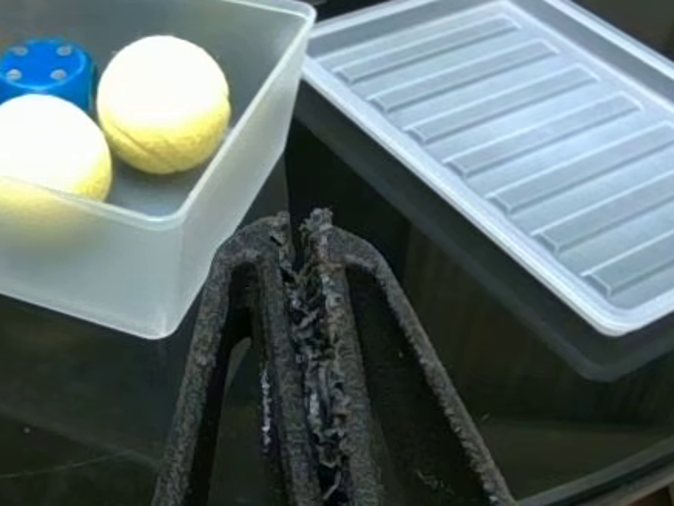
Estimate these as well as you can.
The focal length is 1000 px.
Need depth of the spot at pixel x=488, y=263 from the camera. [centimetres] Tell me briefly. The depth of the spot at pixel x=488, y=263 is 47.0 centimetres.
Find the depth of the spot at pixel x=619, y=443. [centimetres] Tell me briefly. From the lens, the spot at pixel x=619, y=443 is about 40.1 centimetres away.
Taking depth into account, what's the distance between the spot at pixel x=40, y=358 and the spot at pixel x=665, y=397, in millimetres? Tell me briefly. Going straight from the spot at pixel x=40, y=358 to the spot at pixel x=665, y=397 covers 249 millimetres.
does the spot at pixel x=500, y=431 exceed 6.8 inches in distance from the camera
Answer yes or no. yes
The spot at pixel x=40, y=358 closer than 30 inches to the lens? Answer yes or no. yes
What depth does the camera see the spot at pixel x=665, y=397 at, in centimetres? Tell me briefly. The spot at pixel x=665, y=397 lies at roughly 42.0 centimetres from the camera.
